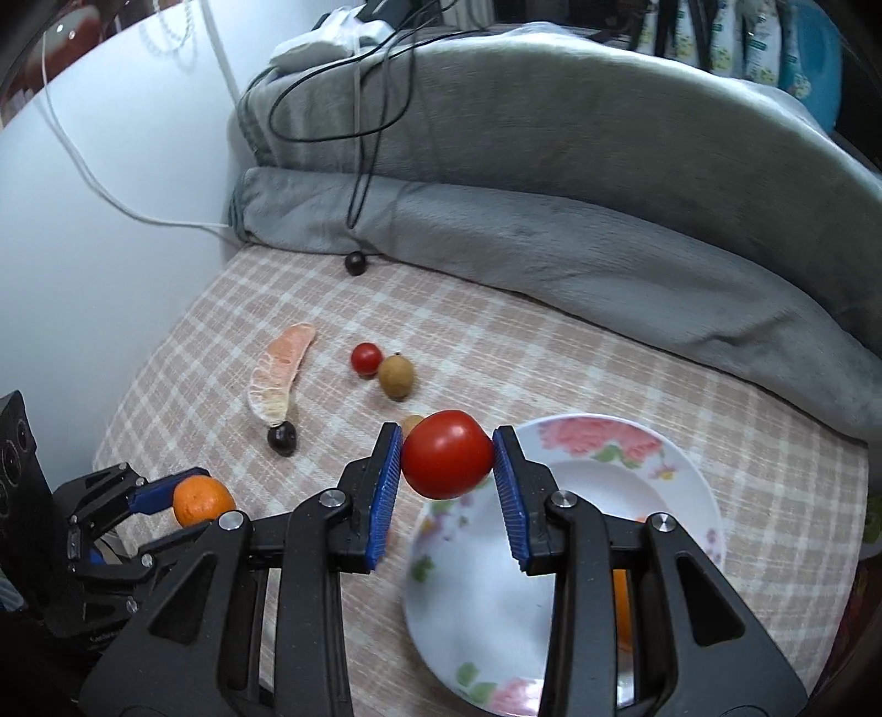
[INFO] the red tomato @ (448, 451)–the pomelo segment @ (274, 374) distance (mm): 195
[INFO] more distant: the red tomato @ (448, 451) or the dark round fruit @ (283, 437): dark round fruit
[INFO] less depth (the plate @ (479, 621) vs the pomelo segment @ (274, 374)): plate
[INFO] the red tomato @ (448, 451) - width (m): 0.03
